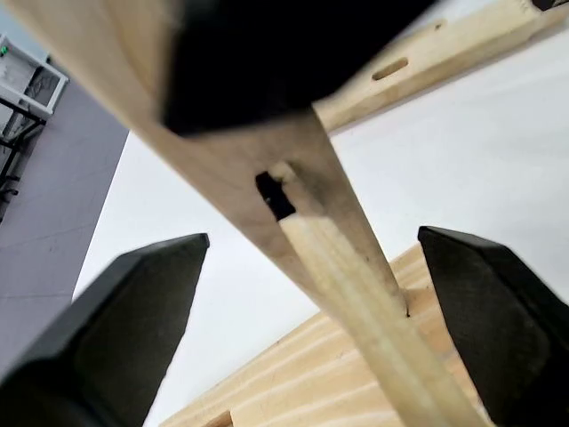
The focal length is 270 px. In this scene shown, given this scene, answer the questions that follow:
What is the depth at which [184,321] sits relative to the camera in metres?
0.081

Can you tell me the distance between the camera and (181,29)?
4.8cm

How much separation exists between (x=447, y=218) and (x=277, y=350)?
0.515 feet

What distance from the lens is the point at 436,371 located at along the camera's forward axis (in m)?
0.068

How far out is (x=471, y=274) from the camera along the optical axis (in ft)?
0.226

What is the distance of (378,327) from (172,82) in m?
0.072

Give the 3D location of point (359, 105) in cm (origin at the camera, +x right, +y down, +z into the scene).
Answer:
(6.5, -11.8, 26.0)

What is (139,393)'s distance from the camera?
62mm

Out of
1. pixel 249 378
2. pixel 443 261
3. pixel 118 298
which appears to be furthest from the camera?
pixel 249 378

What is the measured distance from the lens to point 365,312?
2.60 inches

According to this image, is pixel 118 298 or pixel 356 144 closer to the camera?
pixel 118 298

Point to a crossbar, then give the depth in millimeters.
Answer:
(356, 285), 68 millimeters

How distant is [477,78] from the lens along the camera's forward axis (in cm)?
22.4

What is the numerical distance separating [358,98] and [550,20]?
0.517ft

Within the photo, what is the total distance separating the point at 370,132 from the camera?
0.824 ft

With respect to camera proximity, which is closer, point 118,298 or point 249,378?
point 118,298

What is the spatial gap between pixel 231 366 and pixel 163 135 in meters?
0.214

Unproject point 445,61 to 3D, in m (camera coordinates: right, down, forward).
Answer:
(0.131, -0.142, 0.230)
